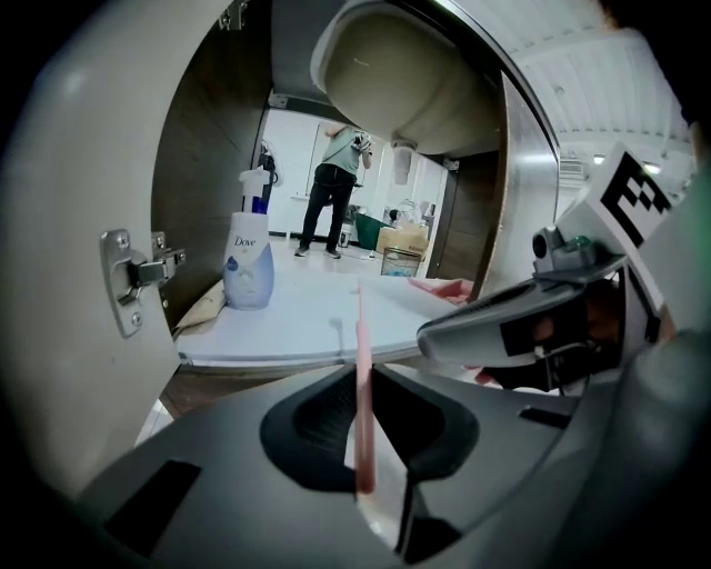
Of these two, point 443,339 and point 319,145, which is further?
point 319,145

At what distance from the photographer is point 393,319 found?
25.1cm

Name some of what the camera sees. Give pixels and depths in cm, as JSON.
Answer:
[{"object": "toothbrush", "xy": [363, 378], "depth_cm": 10.7}, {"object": "white cabinet floor", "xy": [299, 316], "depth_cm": 21.4}, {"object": "Dove pump bottle", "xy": [247, 261], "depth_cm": 17.7}]

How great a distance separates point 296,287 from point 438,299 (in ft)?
1.030

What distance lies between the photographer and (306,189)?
3.095 meters

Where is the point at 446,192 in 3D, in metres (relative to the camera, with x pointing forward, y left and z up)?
(0.654, -0.394, 0.410)

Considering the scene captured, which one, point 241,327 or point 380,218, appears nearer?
point 241,327

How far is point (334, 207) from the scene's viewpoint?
177.5 centimetres

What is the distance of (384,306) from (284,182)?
362.7 centimetres

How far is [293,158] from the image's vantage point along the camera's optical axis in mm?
2786

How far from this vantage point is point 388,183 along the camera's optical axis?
3604mm

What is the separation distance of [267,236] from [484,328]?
0.233m

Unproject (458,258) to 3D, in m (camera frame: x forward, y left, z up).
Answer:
(0.625, -0.407, 0.104)

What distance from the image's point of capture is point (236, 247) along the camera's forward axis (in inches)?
6.61

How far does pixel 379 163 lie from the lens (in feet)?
11.388

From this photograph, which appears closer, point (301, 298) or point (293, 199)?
point (301, 298)

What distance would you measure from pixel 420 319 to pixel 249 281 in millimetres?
256

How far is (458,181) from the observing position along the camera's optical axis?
1.942ft
